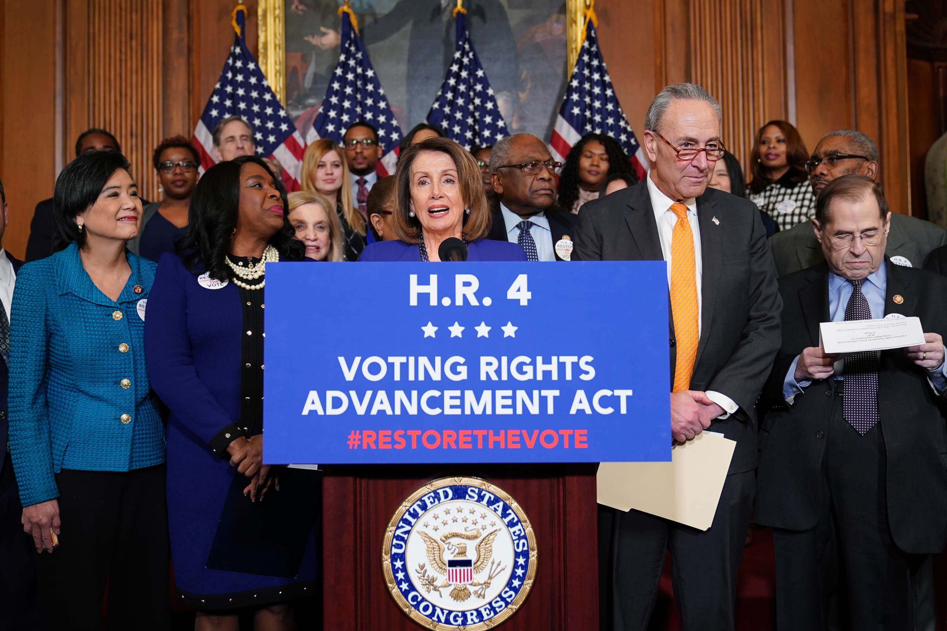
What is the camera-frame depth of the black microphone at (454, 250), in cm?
196.9
